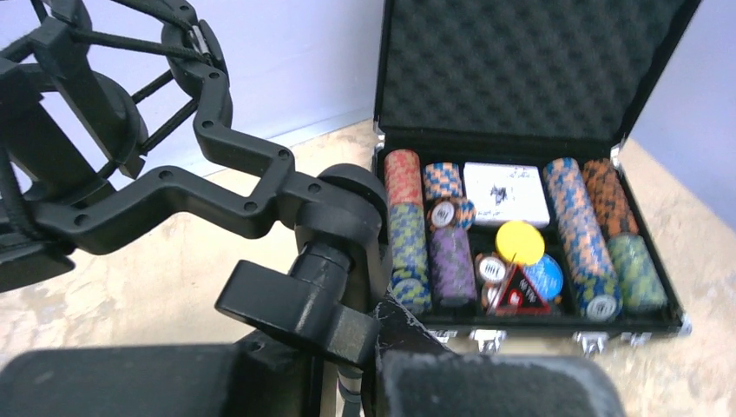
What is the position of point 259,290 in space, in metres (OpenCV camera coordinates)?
(-0.025, 0.017, 0.082)

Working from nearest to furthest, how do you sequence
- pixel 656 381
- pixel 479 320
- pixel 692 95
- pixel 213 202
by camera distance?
pixel 213 202, pixel 479 320, pixel 656 381, pixel 692 95

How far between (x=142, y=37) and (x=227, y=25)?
7.0 centimetres

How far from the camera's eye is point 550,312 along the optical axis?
359 millimetres

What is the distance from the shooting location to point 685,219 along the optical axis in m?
0.456

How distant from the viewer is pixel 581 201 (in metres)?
0.395

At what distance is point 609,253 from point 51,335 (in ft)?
1.742

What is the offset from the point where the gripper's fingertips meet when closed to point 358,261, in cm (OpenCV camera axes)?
(0.4, -1.1, -5.0)

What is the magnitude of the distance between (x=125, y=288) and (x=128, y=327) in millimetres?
39

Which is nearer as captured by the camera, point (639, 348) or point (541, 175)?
point (639, 348)

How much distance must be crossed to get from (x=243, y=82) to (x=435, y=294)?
0.286 metres

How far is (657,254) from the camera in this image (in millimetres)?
381

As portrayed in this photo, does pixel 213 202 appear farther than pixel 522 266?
No

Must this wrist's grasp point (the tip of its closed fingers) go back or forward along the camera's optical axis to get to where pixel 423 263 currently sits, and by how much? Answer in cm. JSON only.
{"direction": "forward", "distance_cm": 20.0}

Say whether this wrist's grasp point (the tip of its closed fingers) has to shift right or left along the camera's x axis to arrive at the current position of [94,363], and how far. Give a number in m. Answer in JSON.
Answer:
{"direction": "left", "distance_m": 0.017}

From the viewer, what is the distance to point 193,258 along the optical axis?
371mm

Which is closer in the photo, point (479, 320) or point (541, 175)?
point (479, 320)

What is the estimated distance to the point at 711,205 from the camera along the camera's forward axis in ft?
1.545

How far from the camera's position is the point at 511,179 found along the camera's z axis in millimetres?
424

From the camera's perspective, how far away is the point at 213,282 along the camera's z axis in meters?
0.361

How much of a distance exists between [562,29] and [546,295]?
263 mm

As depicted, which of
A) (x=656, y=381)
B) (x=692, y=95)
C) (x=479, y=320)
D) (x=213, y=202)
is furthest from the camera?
(x=692, y=95)

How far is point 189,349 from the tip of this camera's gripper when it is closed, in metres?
0.116

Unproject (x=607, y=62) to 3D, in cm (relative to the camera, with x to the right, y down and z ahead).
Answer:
(24.5, -15.7, 38.7)

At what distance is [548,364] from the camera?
0.033 meters

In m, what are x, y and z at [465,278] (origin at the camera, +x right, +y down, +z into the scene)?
(0.083, 0.061, 0.339)

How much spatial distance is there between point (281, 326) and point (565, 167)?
0.421 meters
